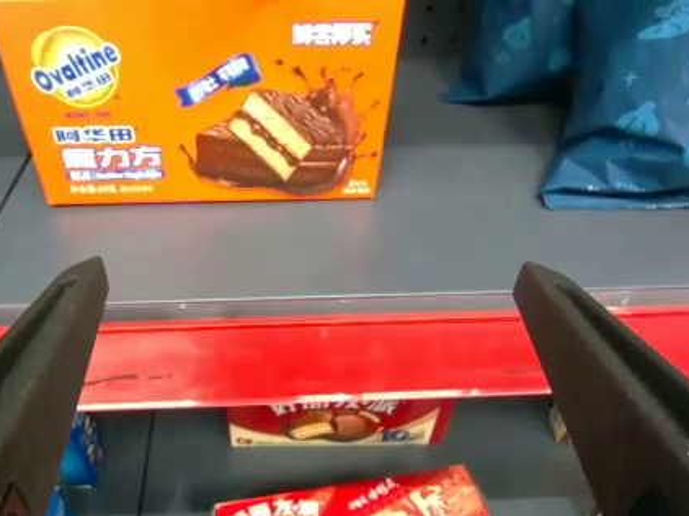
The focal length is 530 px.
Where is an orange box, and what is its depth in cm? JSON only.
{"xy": [193, 100], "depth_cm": 25.5}
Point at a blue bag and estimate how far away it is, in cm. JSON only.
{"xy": [683, 129], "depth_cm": 26.2}
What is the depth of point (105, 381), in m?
0.240
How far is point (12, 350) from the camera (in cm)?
8.9
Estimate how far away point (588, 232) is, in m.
0.275
